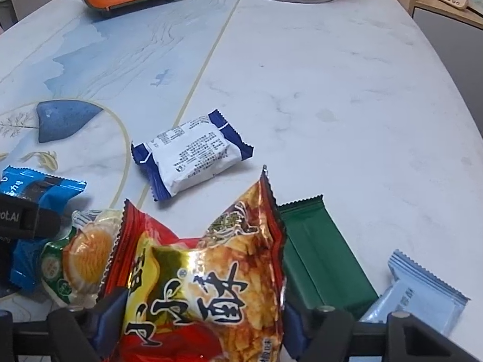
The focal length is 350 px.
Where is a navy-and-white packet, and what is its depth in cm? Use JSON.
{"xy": [193, 152], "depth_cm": 25.4}
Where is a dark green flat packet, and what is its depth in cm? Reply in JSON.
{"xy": [320, 259], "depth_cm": 19.8}
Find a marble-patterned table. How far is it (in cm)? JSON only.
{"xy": [325, 83], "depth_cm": 33.2}
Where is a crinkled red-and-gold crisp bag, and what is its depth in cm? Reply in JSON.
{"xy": [204, 287], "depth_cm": 11.7}
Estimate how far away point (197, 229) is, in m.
0.23
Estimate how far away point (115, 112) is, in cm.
32.4
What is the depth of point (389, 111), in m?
0.30
